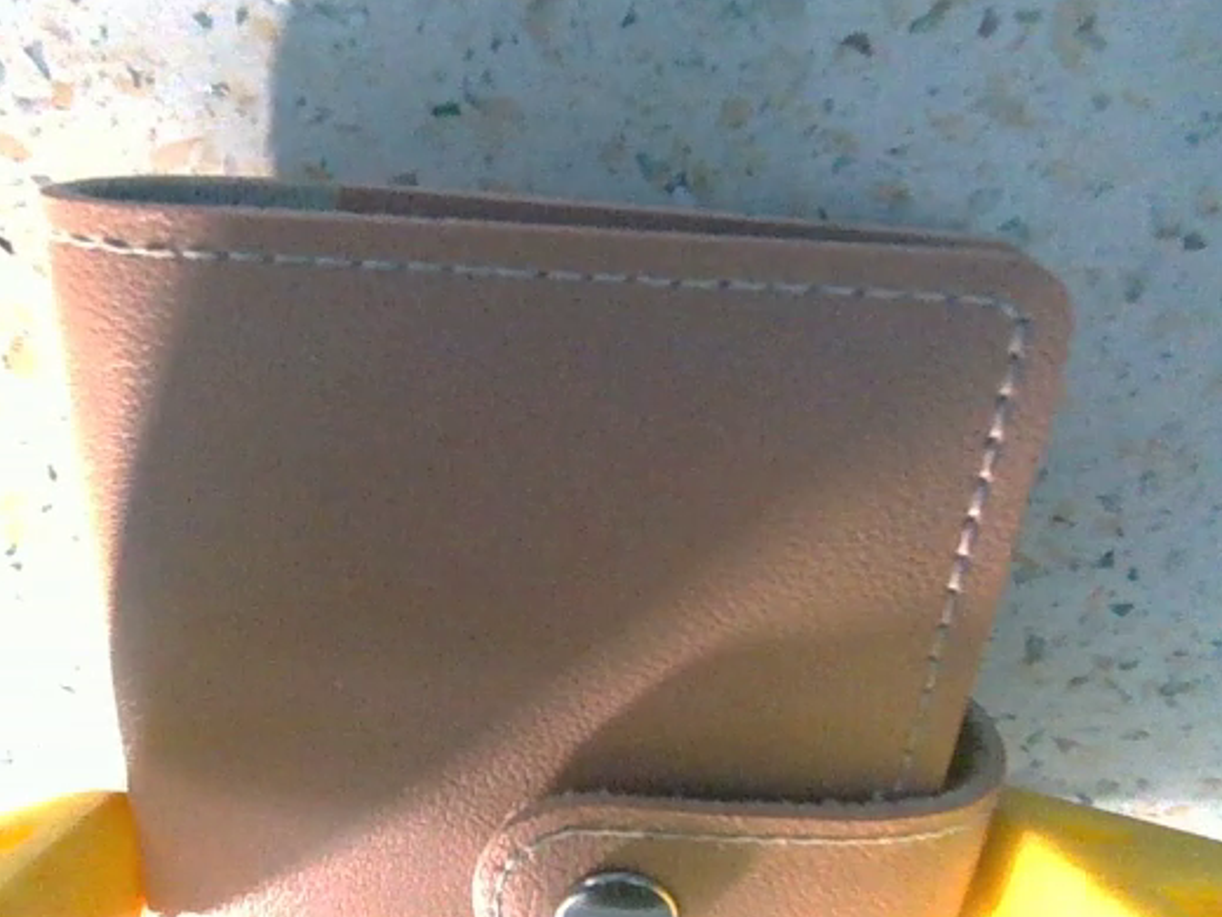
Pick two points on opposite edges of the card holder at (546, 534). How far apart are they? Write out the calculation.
Physical size ≈ 6.8 cm
Opposite edges: (109, 613), (992, 613)
Size in the image = 992 − 109 = 883 px
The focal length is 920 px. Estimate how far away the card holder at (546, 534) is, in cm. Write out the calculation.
Distance from the camera = focal length × physical size / size in the image = 920 × 6.8 / 883 = 7.1 cm
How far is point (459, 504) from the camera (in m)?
0.066
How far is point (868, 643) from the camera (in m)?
0.069
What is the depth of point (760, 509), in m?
0.065
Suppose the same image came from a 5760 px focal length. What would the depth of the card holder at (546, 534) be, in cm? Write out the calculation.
Distance from the camera = focal length × physical size / size in the image = 5760 × 6.8 / 883 = 44.4 cm
